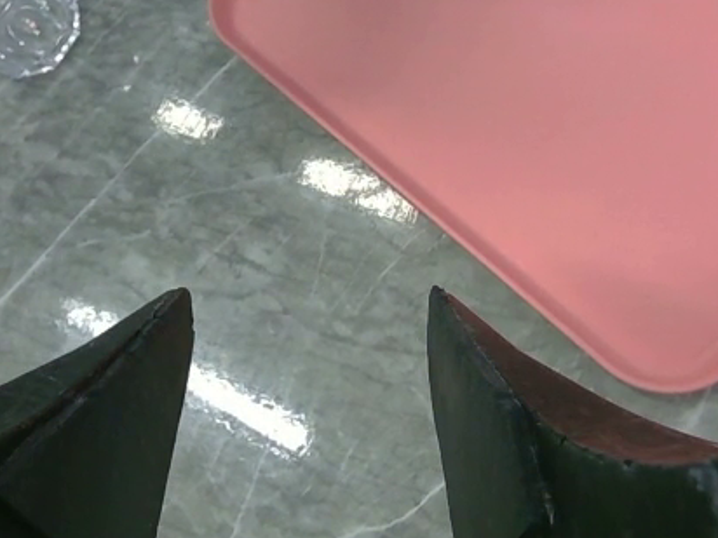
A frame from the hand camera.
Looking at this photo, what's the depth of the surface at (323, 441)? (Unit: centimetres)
32 centimetres

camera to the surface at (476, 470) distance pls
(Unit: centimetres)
10 centimetres

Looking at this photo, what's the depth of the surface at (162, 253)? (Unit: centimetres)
36 centimetres

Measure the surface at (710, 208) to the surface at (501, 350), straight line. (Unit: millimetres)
222 millimetres

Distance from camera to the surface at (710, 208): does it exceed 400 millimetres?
No

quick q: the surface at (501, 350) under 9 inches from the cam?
Yes

